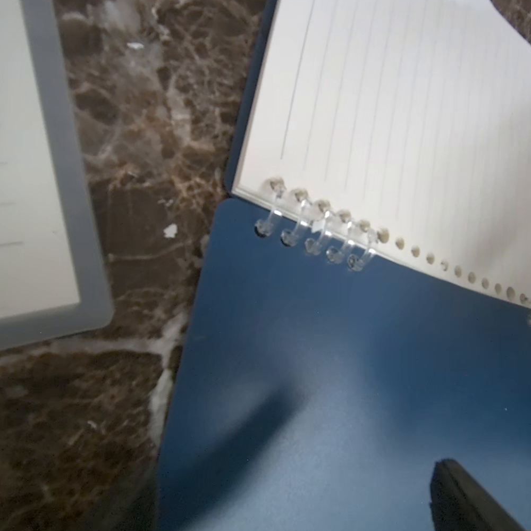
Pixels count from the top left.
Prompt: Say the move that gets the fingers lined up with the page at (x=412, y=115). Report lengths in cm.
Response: 5.1 to the right / 7.7 up

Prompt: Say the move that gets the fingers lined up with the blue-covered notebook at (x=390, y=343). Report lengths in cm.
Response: 3.8 to the right / 0.3 up

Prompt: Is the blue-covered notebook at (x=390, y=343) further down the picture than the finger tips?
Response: no

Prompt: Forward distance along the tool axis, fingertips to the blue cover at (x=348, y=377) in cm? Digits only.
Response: 3.8

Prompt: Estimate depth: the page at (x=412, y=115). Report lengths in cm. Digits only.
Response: 15.4

